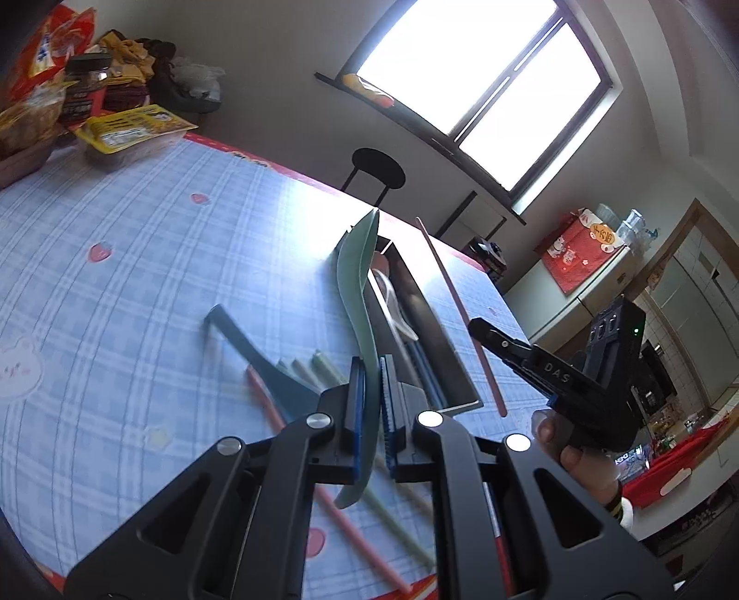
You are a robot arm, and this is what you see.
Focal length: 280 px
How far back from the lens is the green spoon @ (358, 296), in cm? 12.8 cm
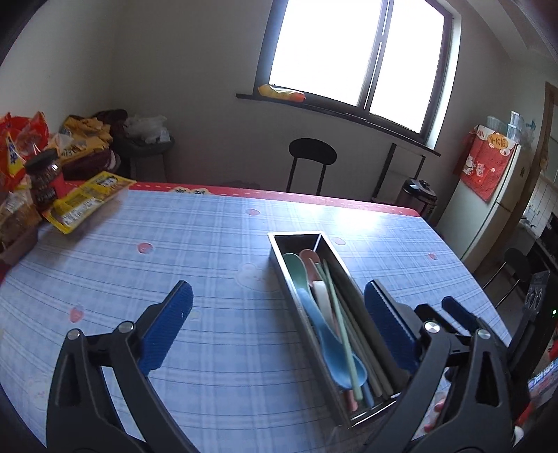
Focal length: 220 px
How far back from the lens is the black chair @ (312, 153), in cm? 103.9 cm
